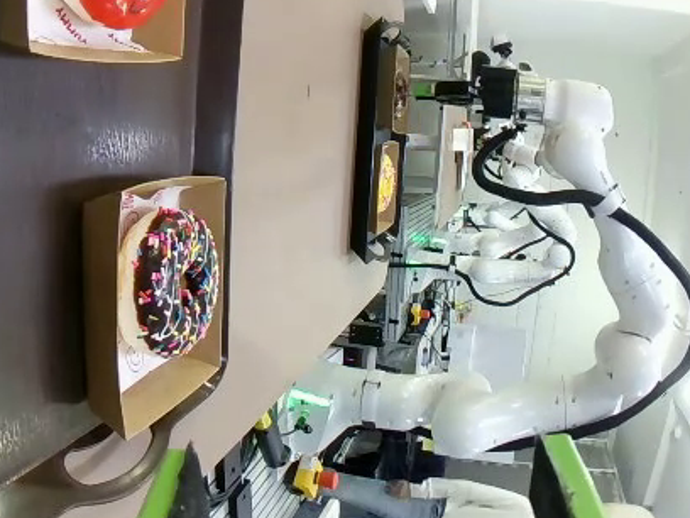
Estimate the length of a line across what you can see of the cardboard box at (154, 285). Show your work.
True size ≈ 14.7 cm
Edge pixels: (154, 181), (154, 420)
Apparent size = 420 - 181 = 239 px
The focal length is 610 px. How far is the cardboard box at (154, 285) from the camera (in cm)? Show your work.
Depth = focal length · true size / apparent size = 610 · 14.7 / 239 = 37.5 cm
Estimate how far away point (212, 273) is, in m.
0.40
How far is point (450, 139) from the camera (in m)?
2.62
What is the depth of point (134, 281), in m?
0.33
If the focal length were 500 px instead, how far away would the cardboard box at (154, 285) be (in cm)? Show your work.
Depth = focal length · true size / apparent size = 500 · 14.7 / 239 = 30.8 cm
